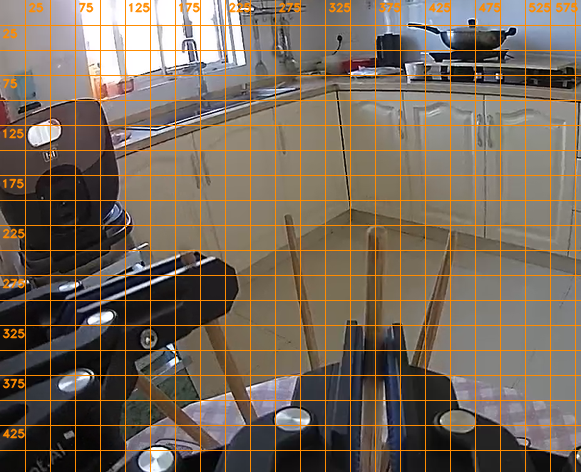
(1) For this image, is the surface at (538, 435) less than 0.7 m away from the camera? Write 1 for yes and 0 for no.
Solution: 1
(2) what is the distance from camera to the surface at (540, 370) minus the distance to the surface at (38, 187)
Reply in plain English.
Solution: The surface at (540, 370) is farther by 0.4 m.
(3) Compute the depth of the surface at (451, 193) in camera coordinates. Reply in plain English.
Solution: About 1.9 m from the camera.
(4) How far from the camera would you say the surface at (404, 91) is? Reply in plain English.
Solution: The depth is 1.8 m.
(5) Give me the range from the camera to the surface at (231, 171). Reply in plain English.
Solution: That's 1.8 m.
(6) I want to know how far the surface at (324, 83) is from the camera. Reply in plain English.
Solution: Maybe 2.1 m.
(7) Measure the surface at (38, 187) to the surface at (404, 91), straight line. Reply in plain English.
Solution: Straight line: 1.6 m.
